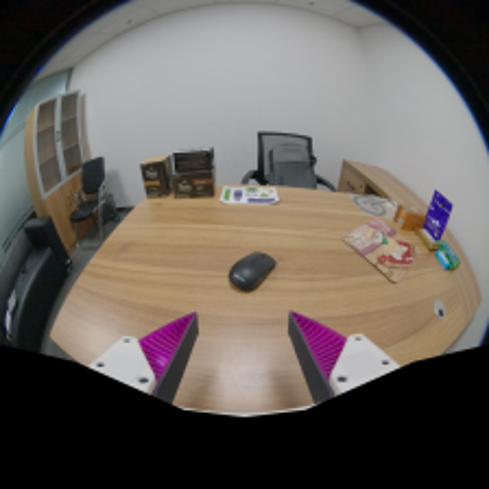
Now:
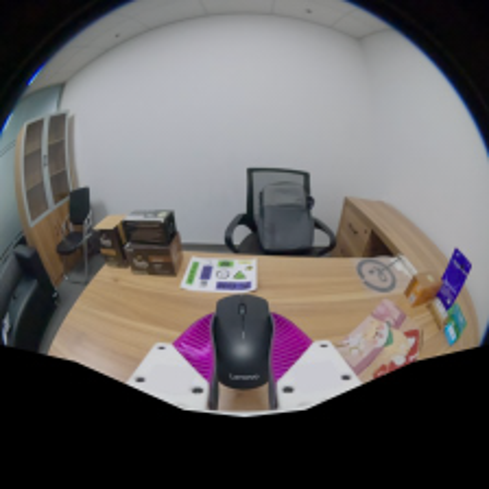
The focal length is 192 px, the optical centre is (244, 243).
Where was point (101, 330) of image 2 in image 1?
[151, 235]
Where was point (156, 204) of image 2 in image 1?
hidden
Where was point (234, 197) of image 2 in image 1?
[244, 159]
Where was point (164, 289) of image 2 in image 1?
[206, 204]
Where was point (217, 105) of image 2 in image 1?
[228, 80]
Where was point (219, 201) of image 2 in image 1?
[230, 163]
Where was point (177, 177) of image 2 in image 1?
[191, 143]
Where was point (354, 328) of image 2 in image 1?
[355, 229]
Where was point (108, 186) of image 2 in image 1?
[121, 155]
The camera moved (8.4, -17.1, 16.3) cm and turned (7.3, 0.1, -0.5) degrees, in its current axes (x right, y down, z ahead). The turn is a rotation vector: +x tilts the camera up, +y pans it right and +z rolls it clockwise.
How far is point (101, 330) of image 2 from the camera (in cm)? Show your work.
In image 1: (151, 235)
Lens distortion: too large to triangulate
Estimated depth ≈ 31.9 cm
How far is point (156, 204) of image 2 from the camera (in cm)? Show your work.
In image 1: hidden, so can't triangulate
Estimated depth ≈ 164.8 cm
